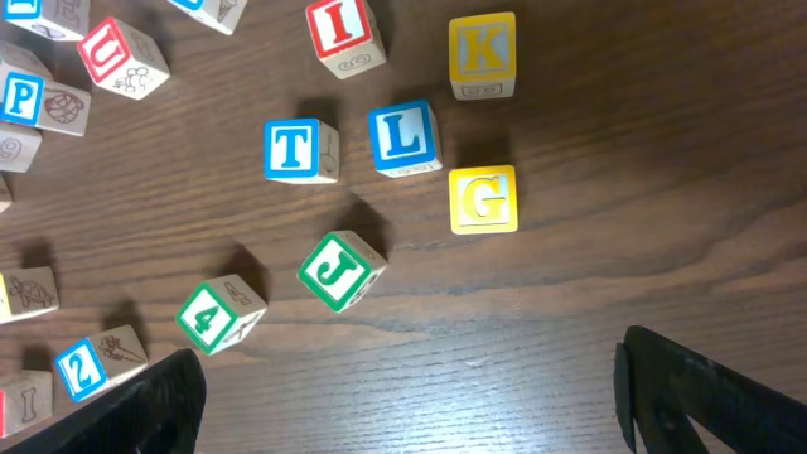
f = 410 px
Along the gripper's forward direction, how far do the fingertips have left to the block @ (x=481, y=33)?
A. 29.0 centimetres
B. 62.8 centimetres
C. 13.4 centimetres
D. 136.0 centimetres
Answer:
C.
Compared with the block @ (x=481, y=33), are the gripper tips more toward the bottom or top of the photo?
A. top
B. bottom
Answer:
B.
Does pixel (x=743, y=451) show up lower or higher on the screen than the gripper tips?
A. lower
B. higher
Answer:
A.
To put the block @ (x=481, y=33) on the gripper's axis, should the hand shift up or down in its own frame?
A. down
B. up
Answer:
B.
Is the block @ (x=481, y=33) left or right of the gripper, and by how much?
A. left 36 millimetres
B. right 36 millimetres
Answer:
B.
